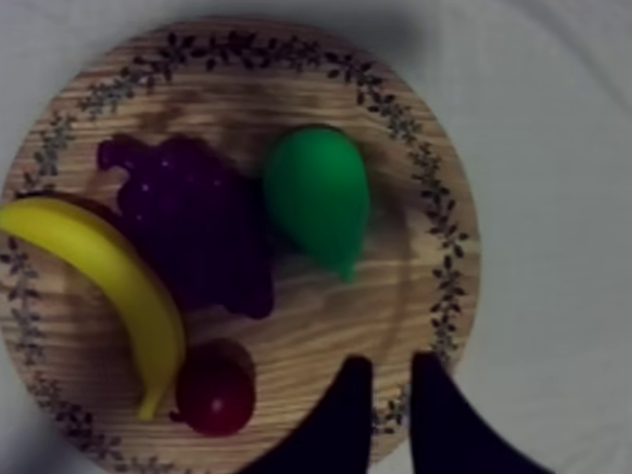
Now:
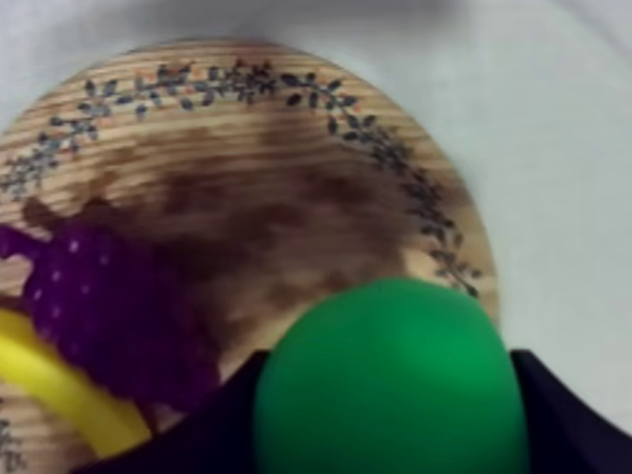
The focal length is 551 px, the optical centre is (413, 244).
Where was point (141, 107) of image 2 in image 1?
[211, 61]
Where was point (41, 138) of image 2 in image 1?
[123, 72]
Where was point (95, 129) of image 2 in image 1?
[170, 71]
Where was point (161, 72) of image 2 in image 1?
[232, 36]
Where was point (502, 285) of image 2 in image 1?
[483, 253]
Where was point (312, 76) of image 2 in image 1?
[349, 57]
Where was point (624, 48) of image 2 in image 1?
[600, 72]
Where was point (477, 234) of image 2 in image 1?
[466, 203]
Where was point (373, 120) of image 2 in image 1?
[392, 99]
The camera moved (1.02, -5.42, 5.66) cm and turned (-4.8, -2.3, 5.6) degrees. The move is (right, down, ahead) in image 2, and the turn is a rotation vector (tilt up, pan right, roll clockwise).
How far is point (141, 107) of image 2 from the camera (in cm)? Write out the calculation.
Same point in image 1: (211, 61)
Lens distortion: too large to triangulate
Depth by eye ~ 22.4 cm
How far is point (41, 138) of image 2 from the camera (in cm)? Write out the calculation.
Same point in image 1: (123, 72)
Lens distortion: too large to triangulate
Depth by eye ~ 20.8 cm
